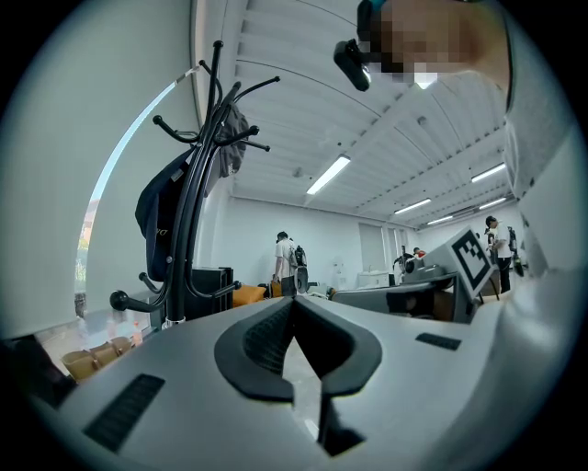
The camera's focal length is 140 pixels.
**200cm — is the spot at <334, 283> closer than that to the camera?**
No

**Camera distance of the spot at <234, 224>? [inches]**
124.0in

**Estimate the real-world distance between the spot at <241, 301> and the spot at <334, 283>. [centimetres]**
279.6cm

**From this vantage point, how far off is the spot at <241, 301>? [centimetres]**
141.3cm

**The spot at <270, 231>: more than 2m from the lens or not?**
Yes

